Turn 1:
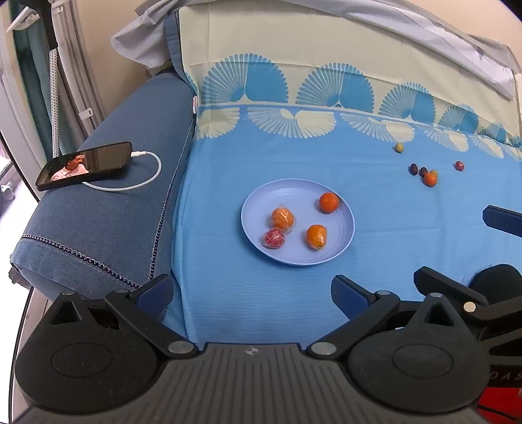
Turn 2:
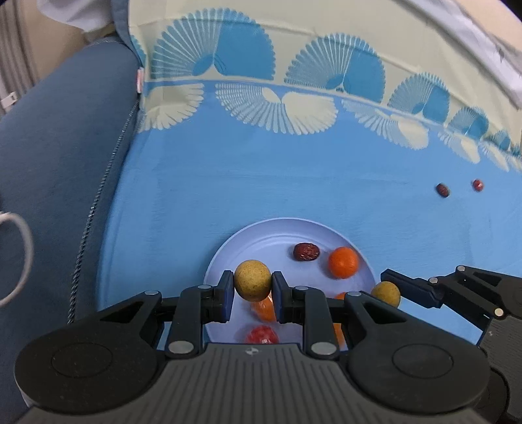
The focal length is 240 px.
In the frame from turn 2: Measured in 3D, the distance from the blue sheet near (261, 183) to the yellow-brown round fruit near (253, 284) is 25.1 centimeters.
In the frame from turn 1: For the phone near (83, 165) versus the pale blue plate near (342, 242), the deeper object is the pale blue plate.
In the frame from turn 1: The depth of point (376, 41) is 56.4 centimeters.
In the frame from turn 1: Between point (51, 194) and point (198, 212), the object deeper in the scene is point (198, 212).
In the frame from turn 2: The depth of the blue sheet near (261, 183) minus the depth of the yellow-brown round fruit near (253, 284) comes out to 23.4 centimeters.
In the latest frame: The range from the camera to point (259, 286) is 13.3 centimeters.
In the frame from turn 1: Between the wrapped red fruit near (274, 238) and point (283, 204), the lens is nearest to the wrapped red fruit near (274, 238).
